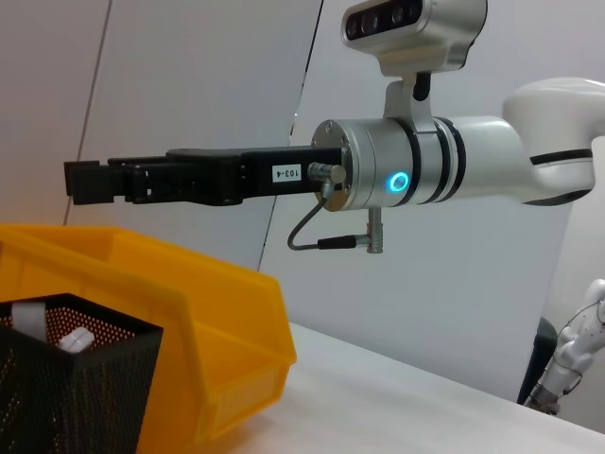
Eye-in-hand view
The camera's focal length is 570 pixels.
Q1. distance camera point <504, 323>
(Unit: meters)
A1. Around 0.793 m

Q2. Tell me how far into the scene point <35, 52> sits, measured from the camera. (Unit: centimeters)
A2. Around 44.2 cm

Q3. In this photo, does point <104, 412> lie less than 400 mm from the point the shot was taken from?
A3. Yes

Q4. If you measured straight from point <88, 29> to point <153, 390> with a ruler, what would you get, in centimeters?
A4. Around 29.8 cm

